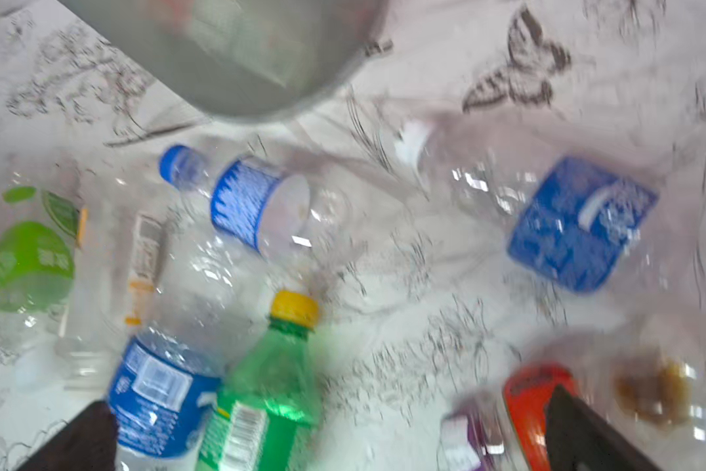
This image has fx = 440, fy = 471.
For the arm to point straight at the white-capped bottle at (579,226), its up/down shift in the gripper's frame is 3.2 centimeters down.
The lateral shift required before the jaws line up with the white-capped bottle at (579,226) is 12.2 centimeters right.
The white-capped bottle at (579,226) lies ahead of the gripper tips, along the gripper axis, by 12.5 centimeters.
